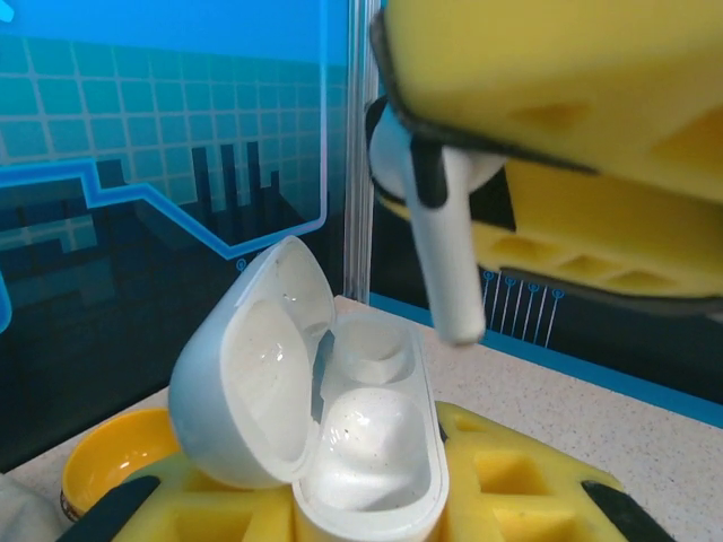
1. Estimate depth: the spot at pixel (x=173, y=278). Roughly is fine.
0.55 m
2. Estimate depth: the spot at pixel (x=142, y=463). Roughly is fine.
0.40 m
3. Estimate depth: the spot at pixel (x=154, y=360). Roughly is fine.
0.56 m
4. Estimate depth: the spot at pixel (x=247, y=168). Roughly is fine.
0.61 m
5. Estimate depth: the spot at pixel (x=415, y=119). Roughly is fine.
0.04 m
